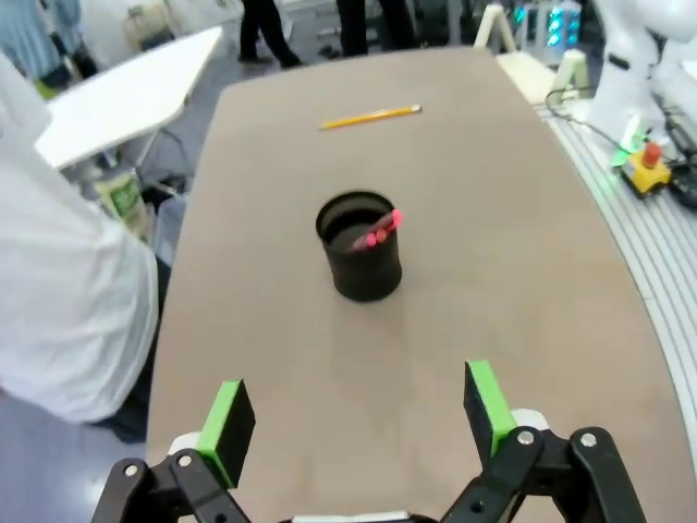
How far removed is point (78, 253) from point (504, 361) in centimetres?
56.3

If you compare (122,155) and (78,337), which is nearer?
(78,337)

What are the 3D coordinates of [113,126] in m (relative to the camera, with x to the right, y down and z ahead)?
(-0.606, -0.370, 0.843)

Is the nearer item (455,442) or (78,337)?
(455,442)

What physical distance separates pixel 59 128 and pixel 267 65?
2234mm

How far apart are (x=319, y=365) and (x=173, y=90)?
841 millimetres

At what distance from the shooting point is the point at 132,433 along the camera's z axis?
63.8cm

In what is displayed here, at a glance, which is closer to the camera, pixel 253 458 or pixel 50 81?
pixel 253 458

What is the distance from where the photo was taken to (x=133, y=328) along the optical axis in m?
0.560

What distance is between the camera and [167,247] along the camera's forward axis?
1.743 meters

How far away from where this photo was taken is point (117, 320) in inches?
20.78

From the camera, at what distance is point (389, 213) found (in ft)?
1.200

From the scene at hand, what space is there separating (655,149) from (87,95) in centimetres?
161.5

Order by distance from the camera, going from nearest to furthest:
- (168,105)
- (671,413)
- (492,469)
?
1. (492,469)
2. (671,413)
3. (168,105)

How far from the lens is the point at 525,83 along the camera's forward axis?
98.3cm

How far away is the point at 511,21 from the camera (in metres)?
2.099

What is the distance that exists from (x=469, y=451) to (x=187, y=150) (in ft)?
8.491

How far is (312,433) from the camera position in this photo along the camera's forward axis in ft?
1.232

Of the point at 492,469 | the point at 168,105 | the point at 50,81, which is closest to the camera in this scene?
the point at 492,469

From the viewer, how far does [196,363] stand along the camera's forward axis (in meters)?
0.437

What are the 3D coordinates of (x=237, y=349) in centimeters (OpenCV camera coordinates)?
(-13.0, 9.1, 44.1)

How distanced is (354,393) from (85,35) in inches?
199.33

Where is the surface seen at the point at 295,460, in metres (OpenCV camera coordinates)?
(-0.054, 0.189, 0.361)
